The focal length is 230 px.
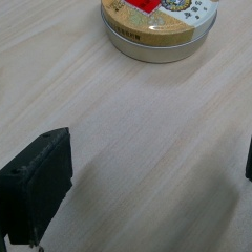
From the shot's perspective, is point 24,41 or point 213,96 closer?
point 213,96

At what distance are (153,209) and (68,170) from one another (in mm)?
43

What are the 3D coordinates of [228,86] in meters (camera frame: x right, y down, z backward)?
(0.060, -0.023, -0.130)

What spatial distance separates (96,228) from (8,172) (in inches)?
2.15

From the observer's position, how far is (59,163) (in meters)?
0.08

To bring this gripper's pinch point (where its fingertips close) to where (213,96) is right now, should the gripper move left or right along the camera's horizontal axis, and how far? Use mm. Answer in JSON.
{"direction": "right", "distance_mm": 34}

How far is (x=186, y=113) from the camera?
12.4cm

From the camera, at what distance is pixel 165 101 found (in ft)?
0.42

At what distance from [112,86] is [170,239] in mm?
86

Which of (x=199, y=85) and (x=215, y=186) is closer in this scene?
(x=215, y=186)

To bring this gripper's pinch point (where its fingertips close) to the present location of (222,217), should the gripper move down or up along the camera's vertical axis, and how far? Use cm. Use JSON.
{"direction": "down", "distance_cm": 3.4}

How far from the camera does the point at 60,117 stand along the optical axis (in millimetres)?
128

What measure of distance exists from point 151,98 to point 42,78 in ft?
0.22

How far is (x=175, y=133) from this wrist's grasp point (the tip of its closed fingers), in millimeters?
13

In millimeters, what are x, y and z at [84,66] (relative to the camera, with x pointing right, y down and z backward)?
(-25, -36, -141)

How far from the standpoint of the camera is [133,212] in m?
0.10

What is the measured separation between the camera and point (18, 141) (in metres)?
0.12

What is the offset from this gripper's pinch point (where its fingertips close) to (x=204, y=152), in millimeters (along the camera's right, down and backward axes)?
(24, 6, -2)

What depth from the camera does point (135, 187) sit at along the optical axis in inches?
4.32

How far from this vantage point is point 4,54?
0.490ft

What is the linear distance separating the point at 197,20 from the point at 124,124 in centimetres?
6.9

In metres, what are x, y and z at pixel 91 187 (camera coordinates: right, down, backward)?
(-0.016, 0.030, -0.111)

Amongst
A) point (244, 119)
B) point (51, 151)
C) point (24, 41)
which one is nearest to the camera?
point (51, 151)

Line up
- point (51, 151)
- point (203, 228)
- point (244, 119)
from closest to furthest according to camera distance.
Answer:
point (51, 151), point (203, 228), point (244, 119)

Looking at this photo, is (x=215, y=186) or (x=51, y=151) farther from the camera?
(x=215, y=186)

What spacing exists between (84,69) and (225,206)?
10.8 cm

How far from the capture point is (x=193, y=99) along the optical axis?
0.13 meters
